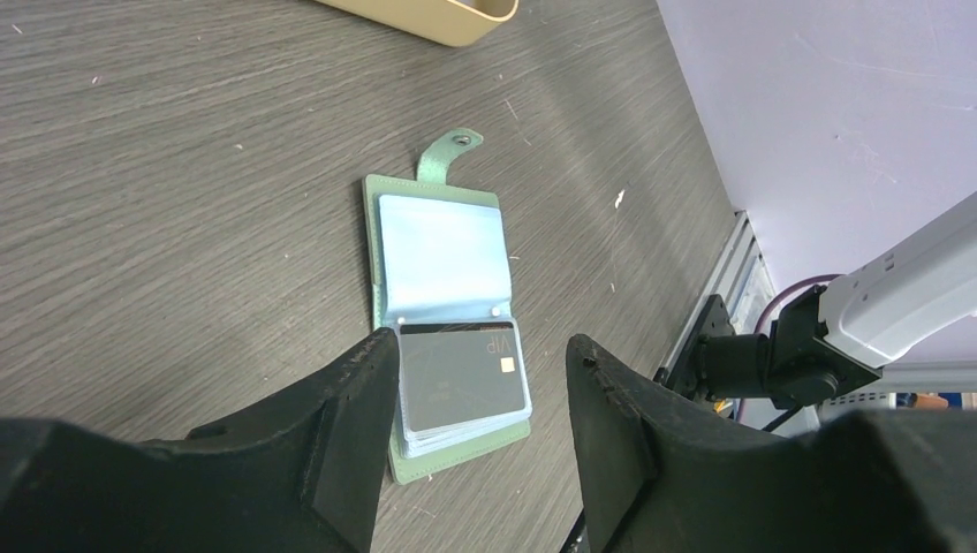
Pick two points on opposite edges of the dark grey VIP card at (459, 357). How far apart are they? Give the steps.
Real span ≈ 5.3 cm
Edge pixels: (455, 323), (467, 421)
Apparent span = √((467 - 455)² + (421 - 323)²) = 99 px
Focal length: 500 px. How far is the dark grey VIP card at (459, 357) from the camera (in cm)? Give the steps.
Distance = focal length · real span / apparent span = 500 · 5.3 / 99 = 26.8 cm
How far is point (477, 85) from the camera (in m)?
0.35
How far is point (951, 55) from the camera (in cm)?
51.3
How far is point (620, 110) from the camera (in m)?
0.49
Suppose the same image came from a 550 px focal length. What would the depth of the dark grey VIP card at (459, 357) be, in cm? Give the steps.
Distance = focal length · real span / apparent span = 550 · 5.3 / 99 = 29.4 cm
